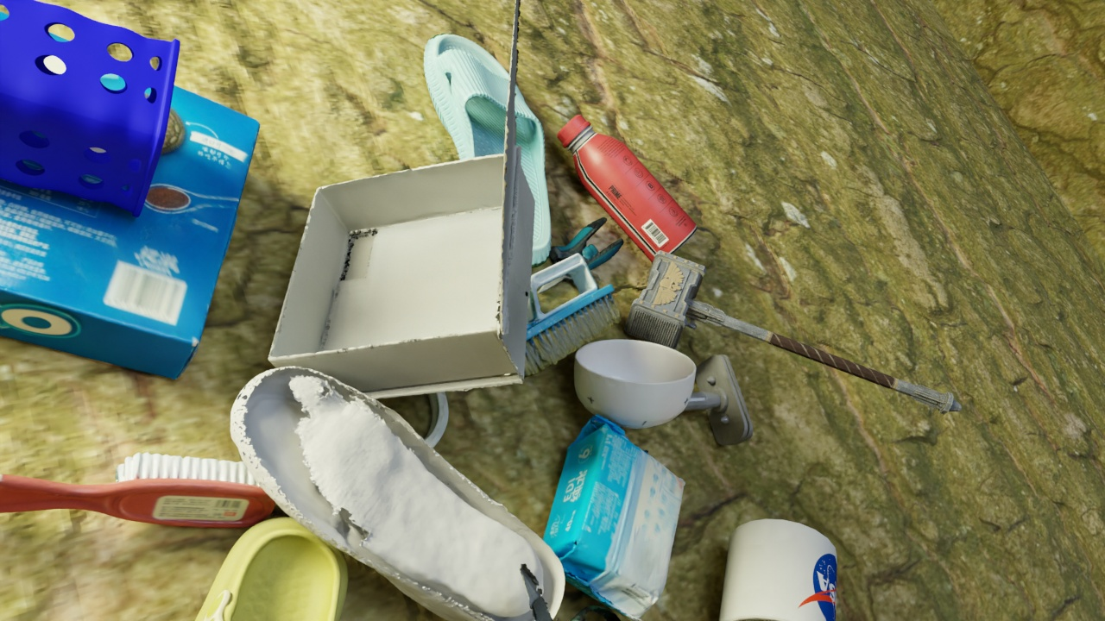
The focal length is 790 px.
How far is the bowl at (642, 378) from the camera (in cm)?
69.2
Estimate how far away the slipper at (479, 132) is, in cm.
76.5
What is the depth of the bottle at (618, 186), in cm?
84.8
